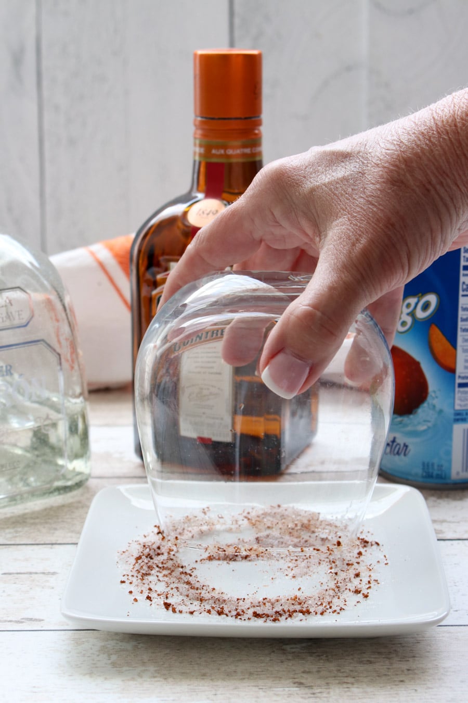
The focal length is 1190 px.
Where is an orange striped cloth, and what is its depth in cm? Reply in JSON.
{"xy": [102, 307], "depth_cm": 73.2}
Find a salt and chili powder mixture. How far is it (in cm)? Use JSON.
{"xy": [250, 567], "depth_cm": 51.1}
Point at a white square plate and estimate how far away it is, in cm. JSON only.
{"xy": [367, 618], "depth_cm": 46.9}
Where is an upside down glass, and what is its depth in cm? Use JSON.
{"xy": [250, 423], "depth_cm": 54.5}
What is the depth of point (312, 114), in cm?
91.9
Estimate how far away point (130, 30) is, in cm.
90.7
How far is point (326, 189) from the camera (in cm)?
47.4
